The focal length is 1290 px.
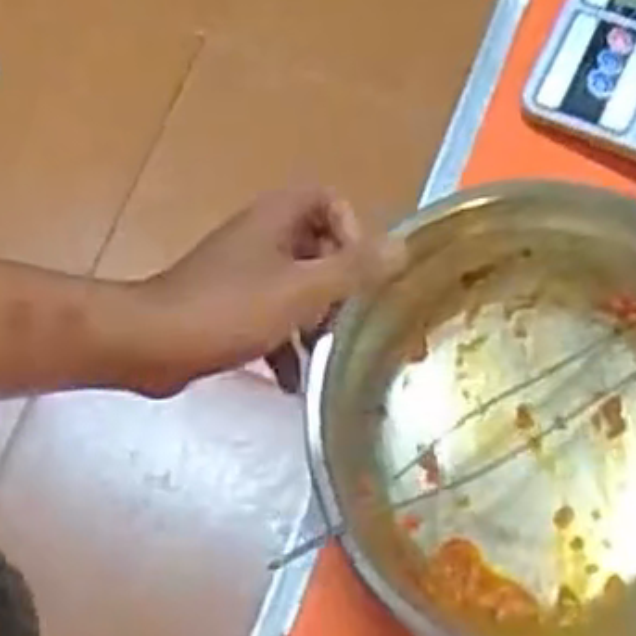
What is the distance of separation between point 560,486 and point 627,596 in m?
0.063

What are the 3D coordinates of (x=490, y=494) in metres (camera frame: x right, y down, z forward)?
(0.088, 0.090, 0.665)

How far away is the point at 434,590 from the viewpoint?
0.621 metres

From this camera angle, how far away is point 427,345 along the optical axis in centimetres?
67.5

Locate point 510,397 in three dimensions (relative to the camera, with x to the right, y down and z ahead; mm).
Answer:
(101, 41, 674)

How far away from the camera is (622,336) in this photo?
0.662 meters

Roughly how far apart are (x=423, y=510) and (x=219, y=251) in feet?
0.547

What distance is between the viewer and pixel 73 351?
552 millimetres

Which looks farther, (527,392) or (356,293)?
(527,392)

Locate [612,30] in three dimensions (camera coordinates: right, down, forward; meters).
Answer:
(0.168, -0.164, 0.722)

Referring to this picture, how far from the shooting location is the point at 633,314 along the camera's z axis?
2.158 feet

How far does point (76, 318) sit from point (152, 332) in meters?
0.033

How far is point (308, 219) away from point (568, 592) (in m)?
0.224

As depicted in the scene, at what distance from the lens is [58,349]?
1.806ft

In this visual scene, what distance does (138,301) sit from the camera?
0.557m

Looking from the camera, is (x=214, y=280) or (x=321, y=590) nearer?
(x=214, y=280)

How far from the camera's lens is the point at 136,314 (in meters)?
0.556

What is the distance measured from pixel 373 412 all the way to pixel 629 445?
14.2cm

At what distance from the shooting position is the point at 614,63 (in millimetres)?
723

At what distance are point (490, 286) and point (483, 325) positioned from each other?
0.021m

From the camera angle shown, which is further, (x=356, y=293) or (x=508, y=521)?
(x=508, y=521)
